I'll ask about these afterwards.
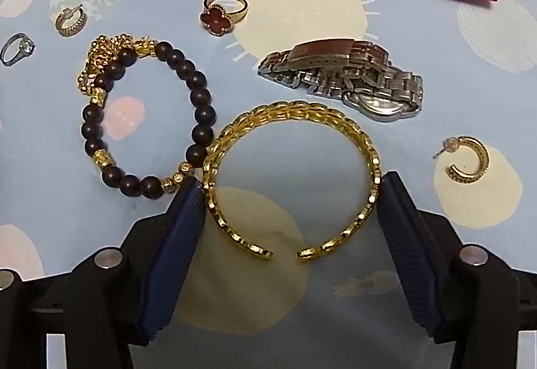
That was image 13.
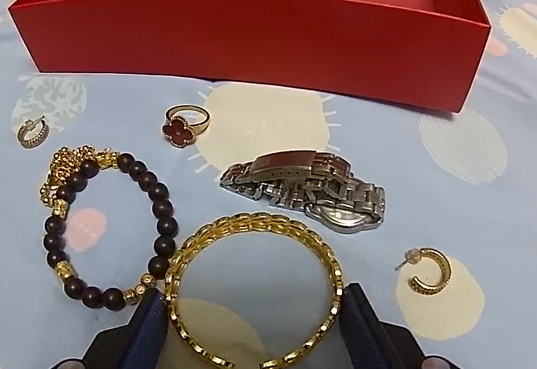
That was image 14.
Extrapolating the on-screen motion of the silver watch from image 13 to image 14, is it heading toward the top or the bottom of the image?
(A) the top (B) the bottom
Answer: B
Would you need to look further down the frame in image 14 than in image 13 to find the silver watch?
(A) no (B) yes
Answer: B
